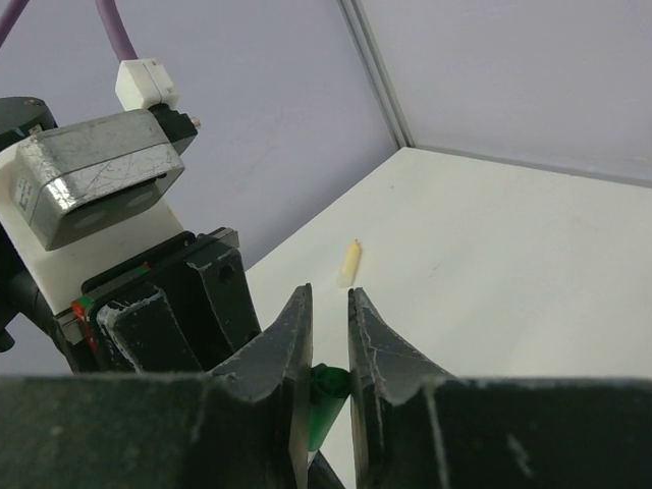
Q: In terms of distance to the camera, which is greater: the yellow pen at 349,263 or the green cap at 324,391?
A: yellow pen
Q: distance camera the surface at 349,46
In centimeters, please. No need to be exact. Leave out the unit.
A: 85
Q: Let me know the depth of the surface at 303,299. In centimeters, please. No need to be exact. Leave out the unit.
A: 13
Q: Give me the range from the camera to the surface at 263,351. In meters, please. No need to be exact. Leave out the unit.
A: 0.09
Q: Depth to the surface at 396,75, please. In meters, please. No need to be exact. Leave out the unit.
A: 0.85
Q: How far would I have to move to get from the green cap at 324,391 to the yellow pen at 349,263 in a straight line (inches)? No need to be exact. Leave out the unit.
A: 23
